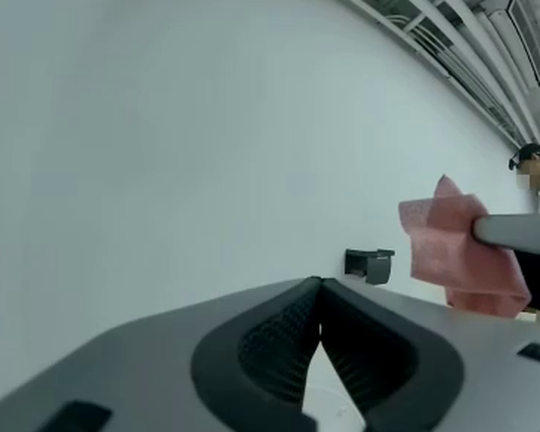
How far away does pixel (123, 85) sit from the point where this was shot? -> 57.2 centimetres
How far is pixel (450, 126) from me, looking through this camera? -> 119.8 centimetres
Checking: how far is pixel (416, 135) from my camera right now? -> 103.7 centimetres
